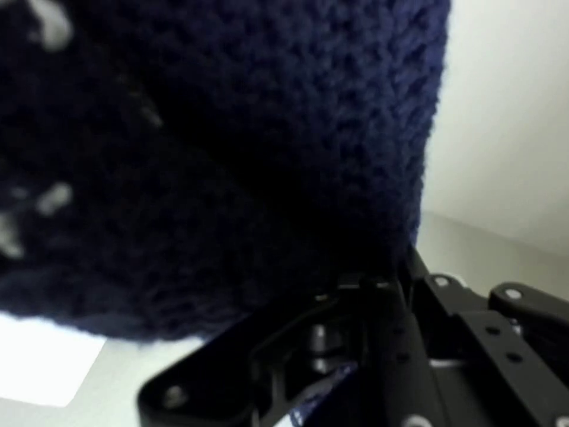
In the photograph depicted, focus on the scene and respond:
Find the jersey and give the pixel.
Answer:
(253,153)

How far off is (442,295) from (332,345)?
34mm

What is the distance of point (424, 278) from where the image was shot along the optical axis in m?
0.128

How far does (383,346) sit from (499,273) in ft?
3.780

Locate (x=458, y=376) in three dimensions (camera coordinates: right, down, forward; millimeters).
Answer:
(37, 34, 90)

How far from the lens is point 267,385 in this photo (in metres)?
0.101

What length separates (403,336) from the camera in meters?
0.094

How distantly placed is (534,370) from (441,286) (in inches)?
1.67

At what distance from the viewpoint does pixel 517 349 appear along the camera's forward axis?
0.292ft

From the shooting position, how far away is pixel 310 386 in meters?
0.117

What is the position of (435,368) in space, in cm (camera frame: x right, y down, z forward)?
(3.3, 3.3, 9.2)

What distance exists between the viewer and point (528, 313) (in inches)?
4.30

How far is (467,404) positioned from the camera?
0.271ft

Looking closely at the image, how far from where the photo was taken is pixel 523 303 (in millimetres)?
112

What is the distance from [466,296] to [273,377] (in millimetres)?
58
